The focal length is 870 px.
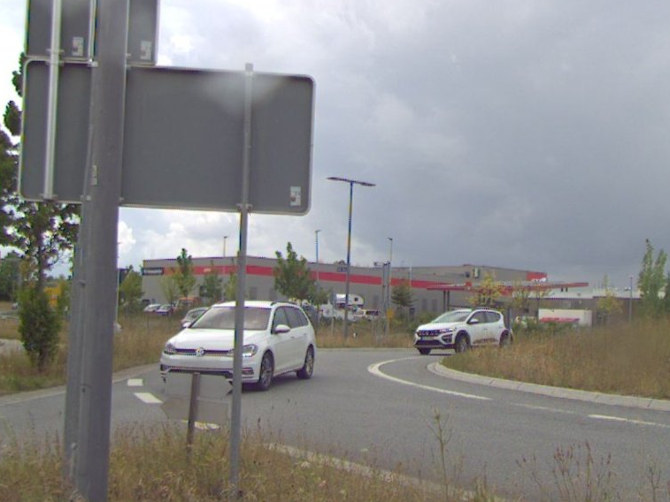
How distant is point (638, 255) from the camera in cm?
5689

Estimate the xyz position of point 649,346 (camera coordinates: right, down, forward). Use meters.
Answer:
(6.27, 1.83, 17.35)

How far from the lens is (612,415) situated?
10.5 m

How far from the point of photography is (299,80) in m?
5.90

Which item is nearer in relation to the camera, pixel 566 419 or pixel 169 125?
pixel 169 125

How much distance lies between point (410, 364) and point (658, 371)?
606cm

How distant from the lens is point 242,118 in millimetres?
5784

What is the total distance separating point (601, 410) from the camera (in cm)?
1096

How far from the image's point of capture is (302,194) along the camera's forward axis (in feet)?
19.0

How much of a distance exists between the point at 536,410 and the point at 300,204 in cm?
618

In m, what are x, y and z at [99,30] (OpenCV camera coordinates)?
(-1.12, -1.01, 4.19)

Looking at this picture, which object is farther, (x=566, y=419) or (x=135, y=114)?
(x=566, y=419)

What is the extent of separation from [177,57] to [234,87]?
1.33ft

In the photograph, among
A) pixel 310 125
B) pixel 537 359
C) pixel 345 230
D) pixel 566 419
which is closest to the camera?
pixel 310 125

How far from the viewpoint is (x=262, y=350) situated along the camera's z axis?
47.6ft

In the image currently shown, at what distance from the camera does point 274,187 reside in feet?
18.9

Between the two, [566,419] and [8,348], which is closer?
[566,419]

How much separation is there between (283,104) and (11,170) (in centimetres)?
180

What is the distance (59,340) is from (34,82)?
1.68 m

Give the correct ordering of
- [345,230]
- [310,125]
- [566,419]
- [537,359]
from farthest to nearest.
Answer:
[345,230] > [537,359] > [566,419] > [310,125]

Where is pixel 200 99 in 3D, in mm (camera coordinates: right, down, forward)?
(-887, -955, 5757)

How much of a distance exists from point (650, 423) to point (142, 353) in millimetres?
14046

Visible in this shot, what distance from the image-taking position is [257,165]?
19.2 ft
